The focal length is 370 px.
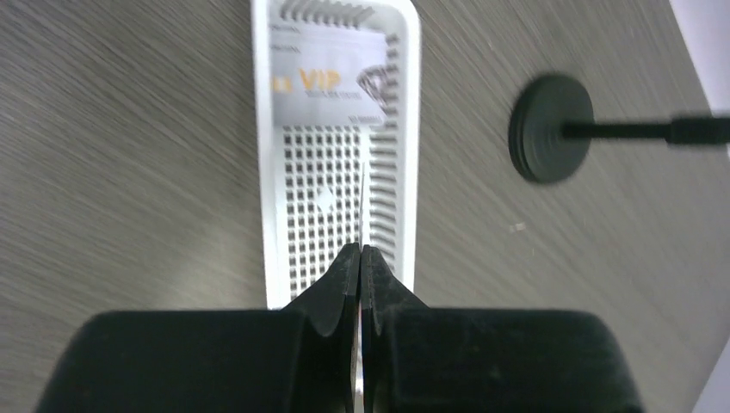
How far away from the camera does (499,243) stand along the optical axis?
0.371m

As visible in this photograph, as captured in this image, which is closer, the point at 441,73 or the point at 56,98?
the point at 56,98

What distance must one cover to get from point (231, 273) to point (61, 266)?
0.093m

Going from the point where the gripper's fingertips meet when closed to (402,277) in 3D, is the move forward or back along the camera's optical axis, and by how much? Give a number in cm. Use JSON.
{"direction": "forward", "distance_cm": 12.4}

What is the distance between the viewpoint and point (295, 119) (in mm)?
245

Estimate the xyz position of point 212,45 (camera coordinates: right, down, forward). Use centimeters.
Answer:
(-9.3, -9.9, 22.4)

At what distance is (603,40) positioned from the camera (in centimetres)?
38.9

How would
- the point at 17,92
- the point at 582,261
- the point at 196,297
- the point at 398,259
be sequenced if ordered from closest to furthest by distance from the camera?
1. the point at 17,92
2. the point at 196,297
3. the point at 398,259
4. the point at 582,261

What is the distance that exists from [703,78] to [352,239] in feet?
1.782

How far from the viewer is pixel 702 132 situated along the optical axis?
0.259 m

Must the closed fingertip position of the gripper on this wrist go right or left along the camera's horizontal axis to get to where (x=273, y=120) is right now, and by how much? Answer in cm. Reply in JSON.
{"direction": "left", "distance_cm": 5.6}

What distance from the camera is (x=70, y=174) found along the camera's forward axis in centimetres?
20.4

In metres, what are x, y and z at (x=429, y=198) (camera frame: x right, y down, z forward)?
(0.056, -0.008, 0.321)

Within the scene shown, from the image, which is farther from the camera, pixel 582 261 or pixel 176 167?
pixel 582 261

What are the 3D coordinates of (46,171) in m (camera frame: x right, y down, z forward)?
(-0.172, -0.019, 0.199)

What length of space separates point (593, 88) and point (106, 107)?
44.0cm

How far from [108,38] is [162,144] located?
0.062 meters

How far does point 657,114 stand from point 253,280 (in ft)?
1.692

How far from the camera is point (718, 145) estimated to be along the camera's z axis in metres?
0.256

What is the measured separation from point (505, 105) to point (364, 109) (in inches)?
6.12

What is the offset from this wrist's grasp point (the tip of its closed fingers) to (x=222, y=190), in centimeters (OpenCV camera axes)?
(-9.0, -3.0, 9.3)

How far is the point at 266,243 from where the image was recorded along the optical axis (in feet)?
0.815

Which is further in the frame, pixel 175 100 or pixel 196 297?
pixel 196 297

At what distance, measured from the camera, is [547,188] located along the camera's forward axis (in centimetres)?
39.0

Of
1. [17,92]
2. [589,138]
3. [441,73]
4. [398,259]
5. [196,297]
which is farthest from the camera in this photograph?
[589,138]

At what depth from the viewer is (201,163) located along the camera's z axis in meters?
0.233

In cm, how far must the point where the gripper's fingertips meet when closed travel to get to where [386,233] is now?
13.7
